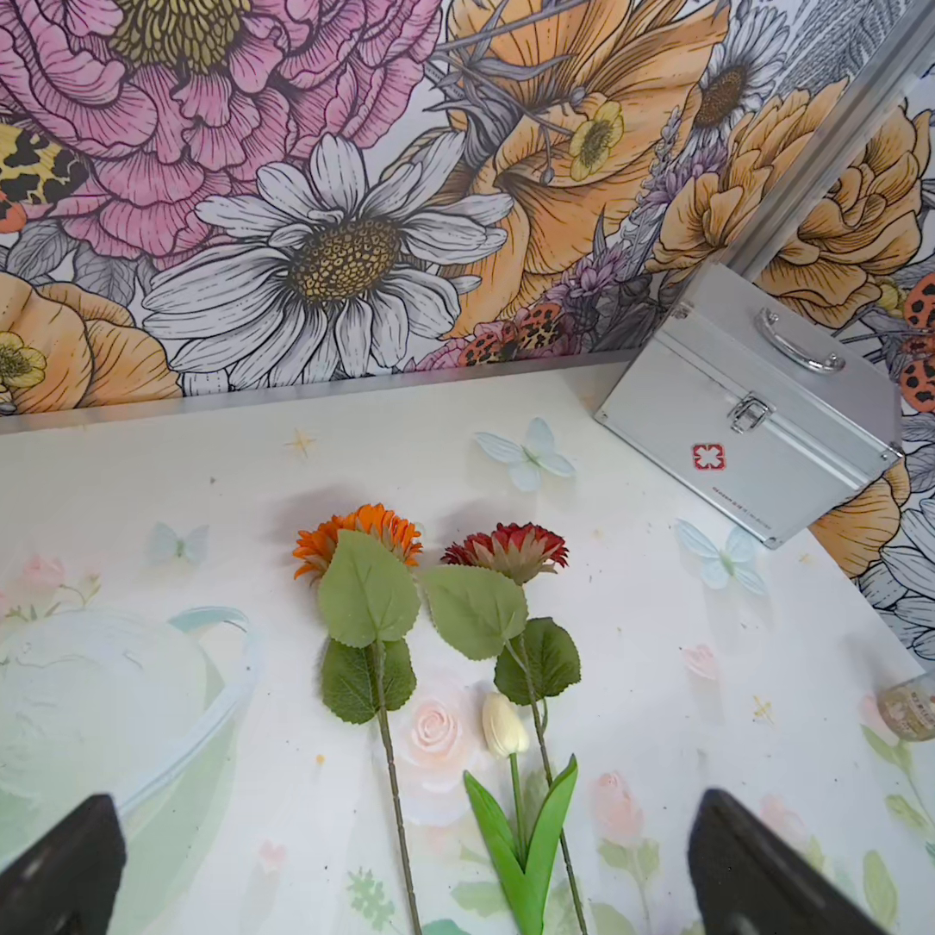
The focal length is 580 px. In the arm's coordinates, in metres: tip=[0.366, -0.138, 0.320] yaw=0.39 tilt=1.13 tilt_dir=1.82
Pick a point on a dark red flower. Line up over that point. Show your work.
Dark red flower: at (520, 551)
Spot straight below the gripper: (251, 925)
Gap right in the image ≈ 0.171 m
Gap up in the image ≈ 0.238 m
Image right, in the arm's axes = (cos(yaw), sin(yaw)) = (cos(0.39), sin(0.39)) = (0.925, 0.380)
Image up, in the arm's axes = (-sin(yaw), cos(yaw)) = (-0.380, 0.925)
Move = gap right × image right + gap up × image up = 0.171 × (0.925, 0.380) + 0.238 × (-0.380, 0.925) = (0.068, 0.285) m
Goal = tip + move = (0.366, -0.138) + (0.068, 0.285) = (0.434, 0.147) m
Length of the move = √(0.068² + 0.285²) = 0.293 m
Lined up already (within 0.02 m)? 0.293 ≥ 0.02, so no
